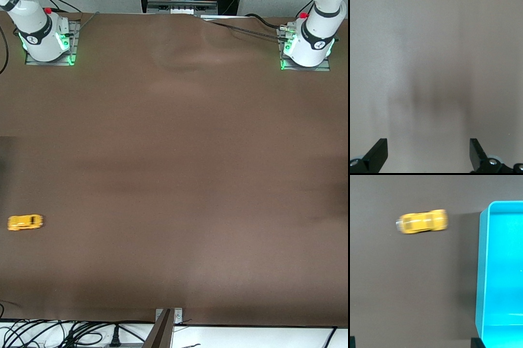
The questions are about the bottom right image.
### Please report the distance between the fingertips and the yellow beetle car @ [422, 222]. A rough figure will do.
about 36 cm

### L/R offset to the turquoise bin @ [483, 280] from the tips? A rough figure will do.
13 cm right

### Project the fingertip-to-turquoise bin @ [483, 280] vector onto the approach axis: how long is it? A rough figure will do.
about 26 cm

